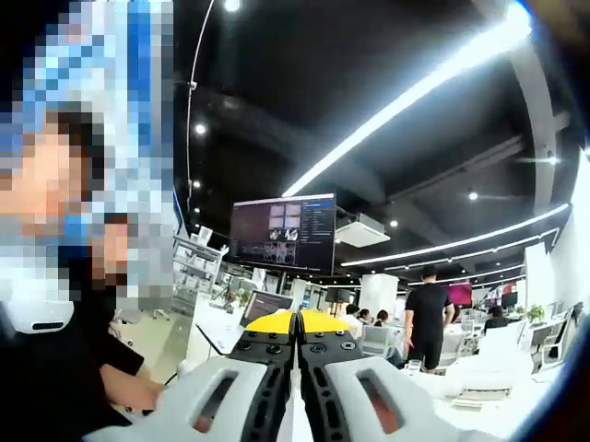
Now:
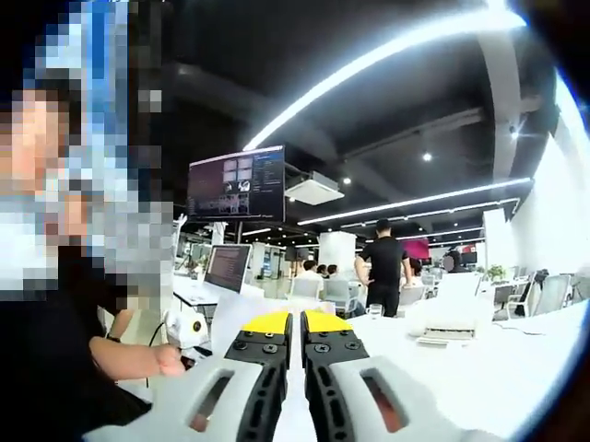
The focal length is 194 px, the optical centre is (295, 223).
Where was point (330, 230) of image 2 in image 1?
[373, 272]
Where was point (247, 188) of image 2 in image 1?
[295, 237]
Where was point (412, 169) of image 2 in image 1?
[457, 209]
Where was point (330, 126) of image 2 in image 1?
[378, 167]
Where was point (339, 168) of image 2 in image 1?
[386, 209]
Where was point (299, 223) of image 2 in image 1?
[342, 264]
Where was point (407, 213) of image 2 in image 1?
[451, 254]
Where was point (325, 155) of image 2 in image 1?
[373, 197]
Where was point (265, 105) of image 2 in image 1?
[312, 144]
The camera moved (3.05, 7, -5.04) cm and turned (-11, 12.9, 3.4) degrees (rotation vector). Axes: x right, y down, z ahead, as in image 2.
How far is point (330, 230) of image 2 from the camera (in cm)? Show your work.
In image 1: (373, 272)
Lens distortion: too large to triangulate
Depth by eye ~ 592.6 cm
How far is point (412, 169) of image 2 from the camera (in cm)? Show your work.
In image 1: (457, 209)
Lens distortion: too large to triangulate
Depth by eye ~ 307.9 cm
